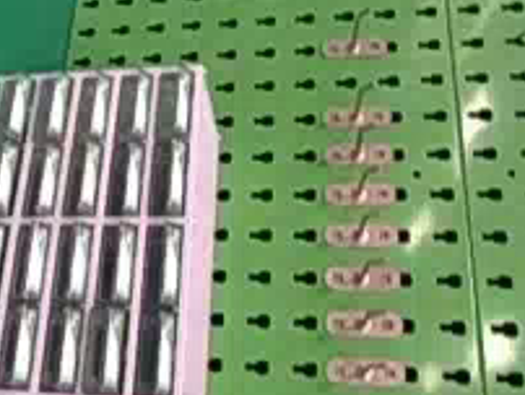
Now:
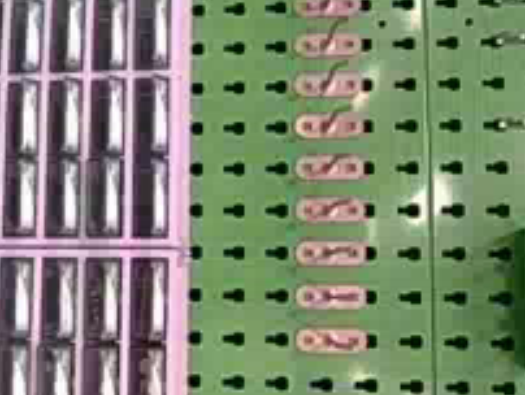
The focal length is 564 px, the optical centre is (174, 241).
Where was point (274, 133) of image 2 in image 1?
[302, 284]
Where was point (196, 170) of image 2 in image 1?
[216, 320]
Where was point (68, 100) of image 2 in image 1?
[77, 245]
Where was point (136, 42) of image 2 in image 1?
[151, 188]
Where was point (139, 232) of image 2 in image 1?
[140, 392]
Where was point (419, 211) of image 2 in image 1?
[470, 378]
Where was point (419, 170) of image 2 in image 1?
[467, 330]
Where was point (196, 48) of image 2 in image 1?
[222, 194]
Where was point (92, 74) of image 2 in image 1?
[104, 219]
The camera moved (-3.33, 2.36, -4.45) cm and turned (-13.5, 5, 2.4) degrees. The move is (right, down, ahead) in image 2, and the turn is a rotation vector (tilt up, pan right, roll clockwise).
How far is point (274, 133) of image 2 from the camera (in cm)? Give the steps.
Match in image 1: (302, 284)
Lens distortion: small
Corrected for the turn = (302, 284) rotated by (13.5, -5, -2.4) degrees = (251, 146)
Disparity in x = 251 − 274 = -23 px
Pixels from centre = 251 − 174 = 77 px
Depth = (focal length × move right − pixels from centre × move ahead) ÷ disparity = (564 × (-3.33) − 77 × (-4.45)) ÷ (-23) = (-1878.12 − (-342.65)) ÷ (-23) = -1535.47 ÷ (-23) = 66.8 cm
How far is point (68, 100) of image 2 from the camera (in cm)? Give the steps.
Match in image 1: (77, 245)
Lens distortion: small
Corrected for the turn = (77, 245) rotated by (13.5, -5, -2.4) degrees = (19, 114)
Disparity in x = 19 − 68 = -49 px
Pixels from centre = 19 − 174 = -155 px
Depth = (focal length × move right − pixels from centre × move ahead) ÷ disparity = (564 × (-3.33) − (-155) × (-4.45)) ÷ (-49) = (-1878.12 − 689.75) ÷ (-49) = -2567.87 ÷ (-49) = 52.4 cm
